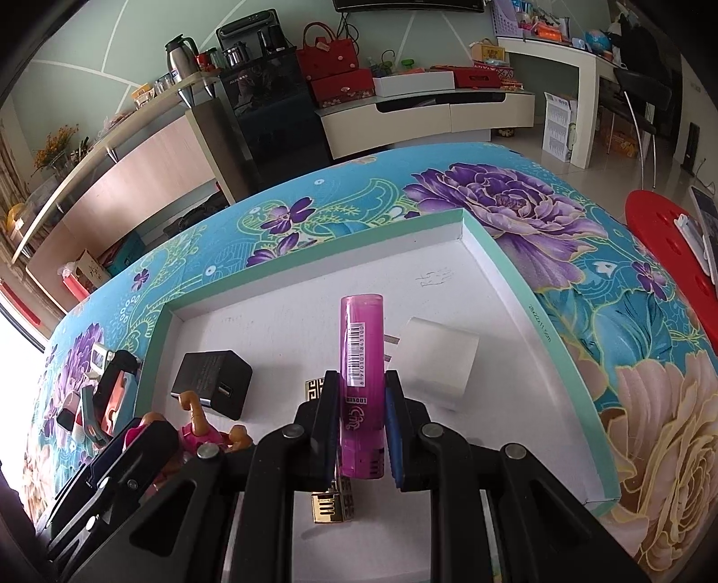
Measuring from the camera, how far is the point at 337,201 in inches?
11.72

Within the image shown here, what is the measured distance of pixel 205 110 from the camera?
0.717 metres

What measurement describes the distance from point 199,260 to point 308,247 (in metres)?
0.176

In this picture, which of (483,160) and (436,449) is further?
(483,160)

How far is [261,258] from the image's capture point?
270 mm

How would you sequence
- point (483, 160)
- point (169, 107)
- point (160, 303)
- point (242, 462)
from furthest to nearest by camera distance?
1. point (169, 107)
2. point (483, 160)
3. point (160, 303)
4. point (242, 462)

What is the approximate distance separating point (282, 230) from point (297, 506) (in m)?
0.263

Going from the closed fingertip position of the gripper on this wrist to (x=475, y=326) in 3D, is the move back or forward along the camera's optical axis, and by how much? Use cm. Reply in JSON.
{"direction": "forward", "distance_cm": 4.1}

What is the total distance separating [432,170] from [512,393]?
0.271m

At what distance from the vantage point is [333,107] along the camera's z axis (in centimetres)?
105.3

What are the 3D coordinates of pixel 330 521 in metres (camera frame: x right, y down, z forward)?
(-0.013, 0.101, 0.102)

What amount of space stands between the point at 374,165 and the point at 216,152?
80.1cm

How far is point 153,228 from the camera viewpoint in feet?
4.474

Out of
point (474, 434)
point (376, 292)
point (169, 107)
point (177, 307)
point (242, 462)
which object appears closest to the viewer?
point (242, 462)

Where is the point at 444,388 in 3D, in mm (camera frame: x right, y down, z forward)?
(43, 39, 127)

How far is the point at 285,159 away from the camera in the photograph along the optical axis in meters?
1.070

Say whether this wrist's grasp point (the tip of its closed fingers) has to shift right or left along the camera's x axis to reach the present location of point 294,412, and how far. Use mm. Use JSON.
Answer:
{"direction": "left", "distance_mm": 41}

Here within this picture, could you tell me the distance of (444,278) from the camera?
0.201 m

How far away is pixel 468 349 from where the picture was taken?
0.133 meters

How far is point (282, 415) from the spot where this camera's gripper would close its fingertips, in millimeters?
67

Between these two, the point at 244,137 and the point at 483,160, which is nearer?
the point at 483,160

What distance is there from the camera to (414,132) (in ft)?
3.733

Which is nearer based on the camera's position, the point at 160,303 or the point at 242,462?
the point at 242,462

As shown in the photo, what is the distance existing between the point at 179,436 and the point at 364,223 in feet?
0.779

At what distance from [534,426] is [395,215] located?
8.68 inches

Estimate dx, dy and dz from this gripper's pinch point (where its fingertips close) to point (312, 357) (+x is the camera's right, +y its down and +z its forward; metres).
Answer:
(-0.032, -0.003, 0.056)

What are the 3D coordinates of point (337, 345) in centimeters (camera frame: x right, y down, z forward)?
(-1.4, 2.5, 18.6)
